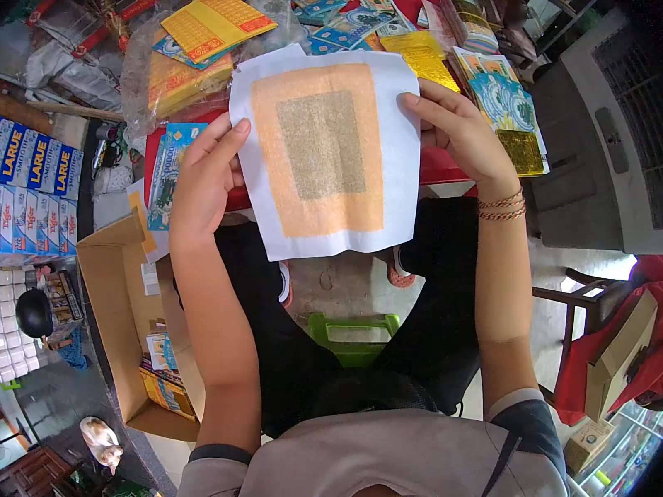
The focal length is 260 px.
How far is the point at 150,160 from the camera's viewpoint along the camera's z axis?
0.287m

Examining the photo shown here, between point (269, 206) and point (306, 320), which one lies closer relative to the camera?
point (269, 206)

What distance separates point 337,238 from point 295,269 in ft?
1.678

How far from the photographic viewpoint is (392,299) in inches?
30.15

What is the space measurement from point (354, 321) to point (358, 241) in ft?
1.816

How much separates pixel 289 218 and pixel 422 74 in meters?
0.279

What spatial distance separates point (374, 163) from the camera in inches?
9.43

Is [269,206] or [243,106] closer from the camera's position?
[243,106]

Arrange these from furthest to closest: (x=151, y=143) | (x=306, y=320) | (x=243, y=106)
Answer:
(x=306, y=320)
(x=151, y=143)
(x=243, y=106)

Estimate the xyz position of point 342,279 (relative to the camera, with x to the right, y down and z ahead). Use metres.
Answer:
(0.035, 0.095, 0.788)

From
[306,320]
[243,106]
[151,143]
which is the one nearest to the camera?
[243,106]

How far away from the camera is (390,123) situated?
21.9 cm

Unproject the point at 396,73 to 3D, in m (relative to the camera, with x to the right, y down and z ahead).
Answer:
(0.065, -0.169, 0.199)

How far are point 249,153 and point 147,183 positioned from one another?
192 mm

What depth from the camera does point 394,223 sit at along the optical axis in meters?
0.282

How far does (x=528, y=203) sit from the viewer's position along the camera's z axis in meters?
0.733

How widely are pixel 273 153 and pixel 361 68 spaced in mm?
121

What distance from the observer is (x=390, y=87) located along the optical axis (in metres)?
0.201

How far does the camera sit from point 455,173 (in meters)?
0.329

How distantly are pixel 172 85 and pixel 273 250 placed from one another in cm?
26.6

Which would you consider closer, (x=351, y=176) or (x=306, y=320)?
(x=351, y=176)

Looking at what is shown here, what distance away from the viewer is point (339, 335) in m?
0.774

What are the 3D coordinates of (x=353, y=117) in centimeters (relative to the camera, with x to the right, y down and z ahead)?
(2.2, -12.3, 21.7)
